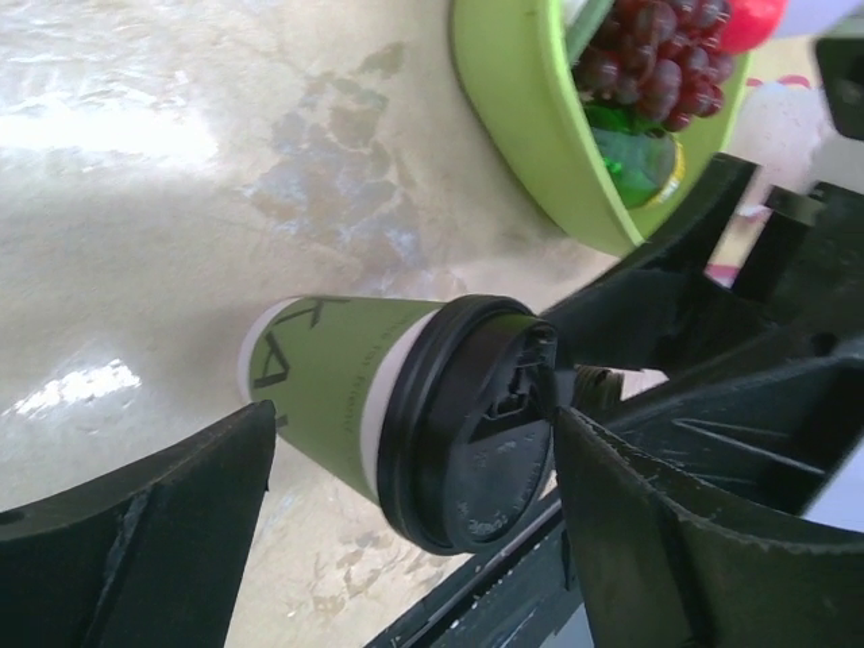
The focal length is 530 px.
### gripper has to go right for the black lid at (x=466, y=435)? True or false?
true

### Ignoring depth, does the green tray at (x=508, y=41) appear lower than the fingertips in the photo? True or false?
false

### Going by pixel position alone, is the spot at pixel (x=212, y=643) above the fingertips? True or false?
false

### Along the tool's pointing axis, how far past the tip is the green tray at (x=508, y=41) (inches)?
7.2 in

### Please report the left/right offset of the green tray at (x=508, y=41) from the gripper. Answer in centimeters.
4.1 cm right

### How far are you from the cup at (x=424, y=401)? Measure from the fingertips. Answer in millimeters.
6 mm

